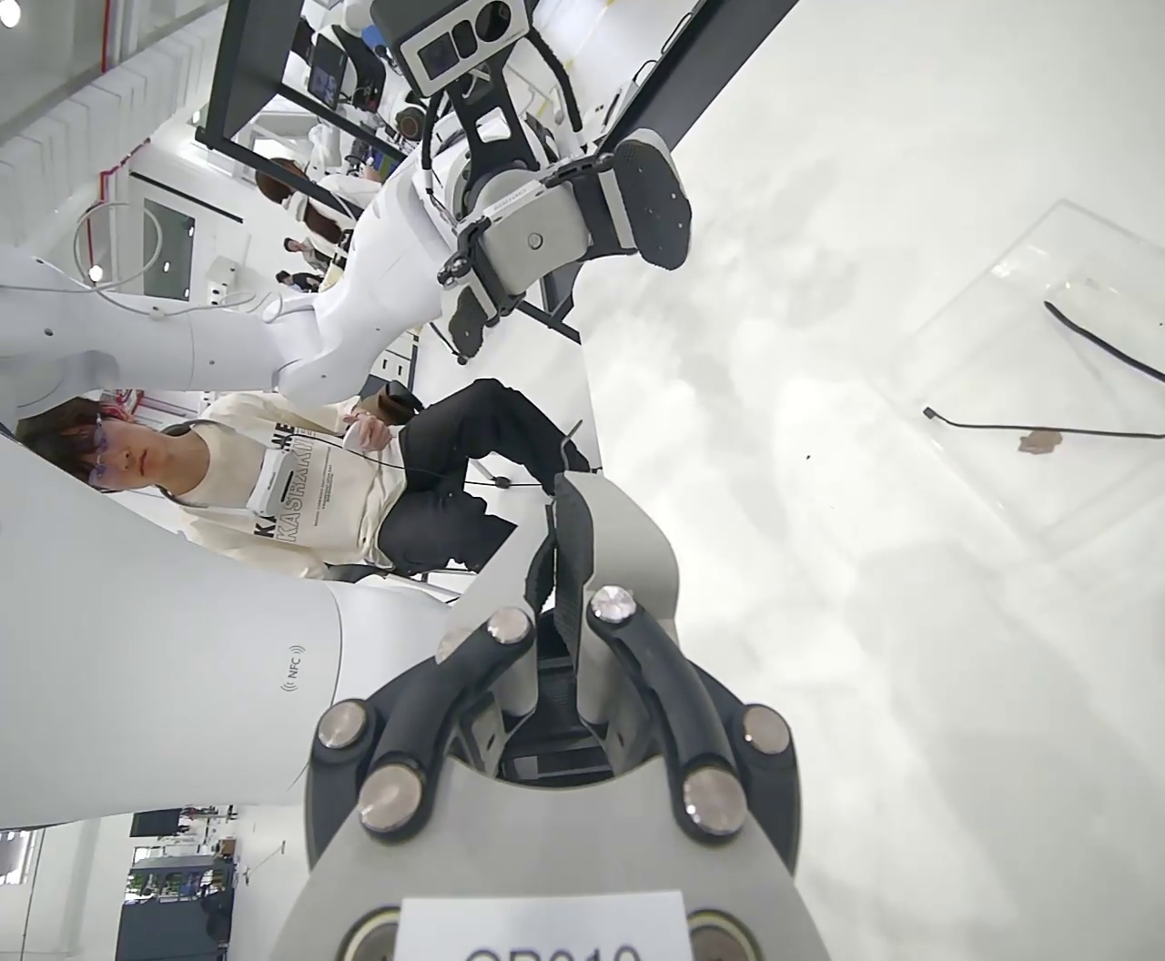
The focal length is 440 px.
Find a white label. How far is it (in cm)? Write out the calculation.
Location: (604, 925)
Endpoints: (400, 925), (686, 925)
Apparent size = 686 - 400 = 286 px
Real size ≈ 3.2 cm
Distance = focal length × real size / apparent size = 440 × 3.2 / 286 = 4.9 cm
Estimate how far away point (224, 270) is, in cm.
293.3
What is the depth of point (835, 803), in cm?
19.3
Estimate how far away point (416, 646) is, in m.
0.418
